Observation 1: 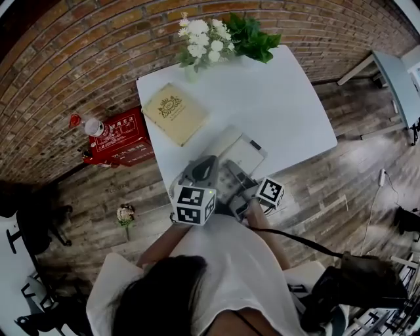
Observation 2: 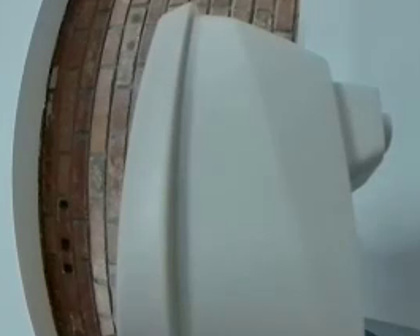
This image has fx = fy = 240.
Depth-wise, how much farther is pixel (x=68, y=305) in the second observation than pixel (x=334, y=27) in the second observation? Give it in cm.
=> Around 40.5 centimetres.
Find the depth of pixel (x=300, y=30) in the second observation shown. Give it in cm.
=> Around 53.7 centimetres.
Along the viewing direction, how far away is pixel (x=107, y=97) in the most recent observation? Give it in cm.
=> Around 66.8 centimetres.
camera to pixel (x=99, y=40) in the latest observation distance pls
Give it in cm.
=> Around 67.5 centimetres.
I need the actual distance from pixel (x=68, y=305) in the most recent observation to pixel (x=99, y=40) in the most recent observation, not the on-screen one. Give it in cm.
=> Around 81.1 centimetres.
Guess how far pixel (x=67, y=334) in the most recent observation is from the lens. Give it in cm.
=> Around 69.8 centimetres.
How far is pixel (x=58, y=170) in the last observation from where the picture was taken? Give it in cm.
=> Around 69.2 centimetres.
